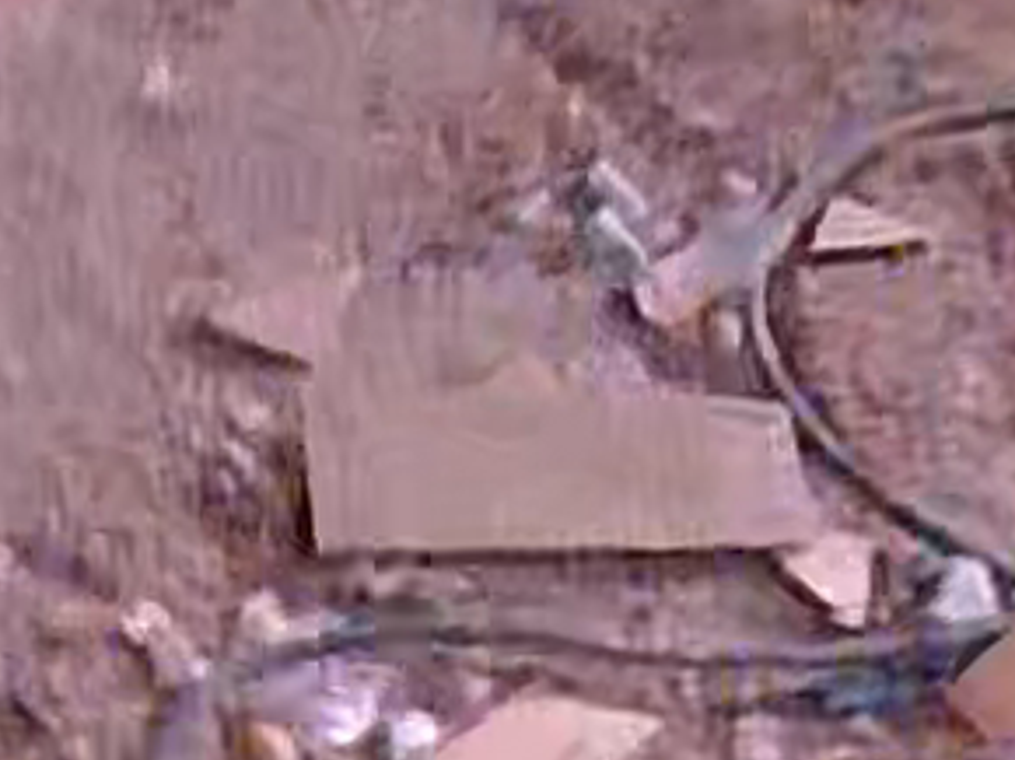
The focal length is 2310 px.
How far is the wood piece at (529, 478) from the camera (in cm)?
70.7
